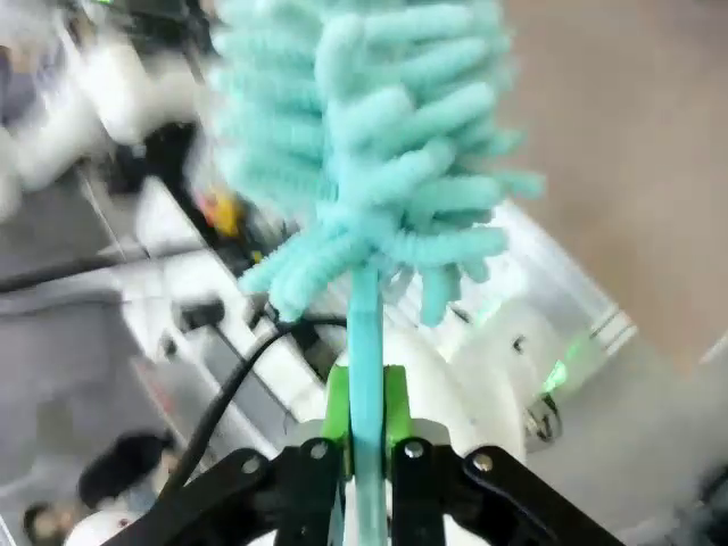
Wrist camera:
Between point (21, 369) and point (660, 446), the one that lies farther from the camera is point (21, 369).
The camera is separated from point (88, 319) by 298.5 centimeters.
Along the camera's viewing axis, point (185, 102) is 74.0 centimeters out.
From the look of it, point (157, 344) is 119.3 centimeters from the camera.
Between point (47, 466) and point (542, 220), the object deeper in the scene is point (47, 466).
The 3D distance between point (185, 102) and point (47, 466) comes to 300.3 centimeters.
Taking depth into account, point (21, 369) and point (660, 446) are 395.7 centimeters apart.
